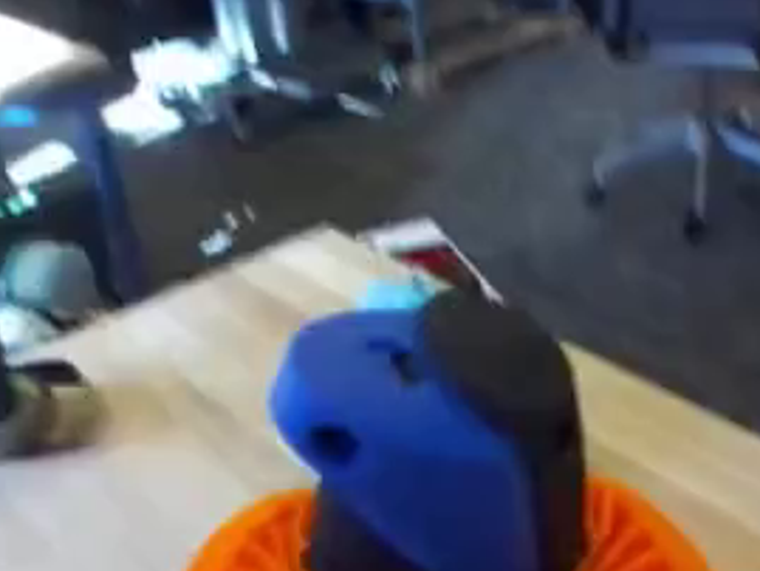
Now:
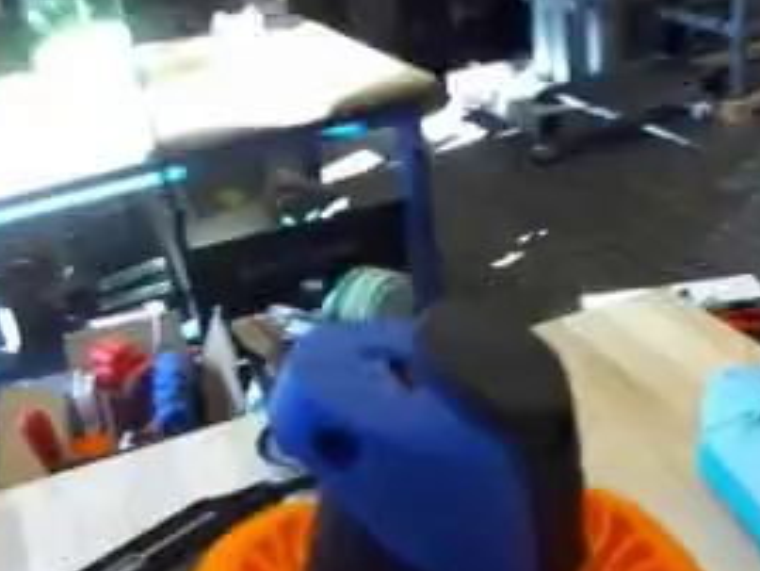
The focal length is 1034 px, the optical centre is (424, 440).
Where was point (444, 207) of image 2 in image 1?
[139, 195]
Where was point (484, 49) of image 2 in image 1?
[165, 29]
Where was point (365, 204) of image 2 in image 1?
[56, 199]
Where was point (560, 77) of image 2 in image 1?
[249, 56]
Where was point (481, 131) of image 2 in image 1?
[179, 120]
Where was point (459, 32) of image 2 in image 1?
[138, 14]
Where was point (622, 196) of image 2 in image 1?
[323, 169]
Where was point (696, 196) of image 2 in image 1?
[393, 164]
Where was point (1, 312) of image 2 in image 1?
out of view
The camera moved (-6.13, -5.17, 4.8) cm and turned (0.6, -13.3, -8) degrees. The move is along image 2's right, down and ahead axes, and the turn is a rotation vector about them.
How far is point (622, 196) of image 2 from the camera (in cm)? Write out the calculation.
In image 1: (323, 169)
Lens distortion: small
With the camera's turn undone = (323, 169) rotated by (-0.6, 13.3, 8) degrees = (602, 184)
Shift in x = 602 - 622 = -20 px
Pixels from centre = 602 - 424 = 178 px
Depth = (focal length * move right - pixels from centre * move ahead) / shift = (1034 * (-6.13) - 178 * 4.8) / (-20) = (-6338.42 - 854.4) / (-20) = -7192.82 / (-20) = 359.6 cm
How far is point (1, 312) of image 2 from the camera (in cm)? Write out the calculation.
In image 1: out of view, so can't triangulate
Depth: about 248.5 cm
